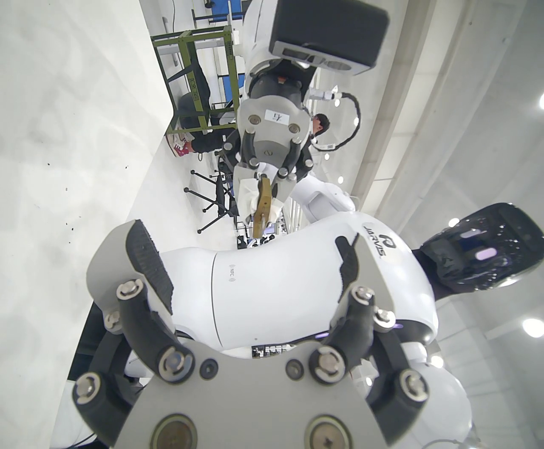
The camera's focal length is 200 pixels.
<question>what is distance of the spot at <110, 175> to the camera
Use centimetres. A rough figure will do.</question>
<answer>The camera is 33 cm from the spot at <110, 175>.</answer>
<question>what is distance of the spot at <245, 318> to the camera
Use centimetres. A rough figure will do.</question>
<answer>The camera is 38 cm from the spot at <245, 318>.</answer>
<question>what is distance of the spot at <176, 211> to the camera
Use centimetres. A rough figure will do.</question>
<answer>The camera is 213 cm from the spot at <176, 211>.</answer>
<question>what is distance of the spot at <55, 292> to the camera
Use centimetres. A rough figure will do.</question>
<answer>The camera is 22 cm from the spot at <55, 292>.</answer>
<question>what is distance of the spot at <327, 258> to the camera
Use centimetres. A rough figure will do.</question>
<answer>The camera is 38 cm from the spot at <327, 258>.</answer>
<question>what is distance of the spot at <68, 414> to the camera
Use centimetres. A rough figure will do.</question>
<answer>The camera is 41 cm from the spot at <68, 414>.</answer>
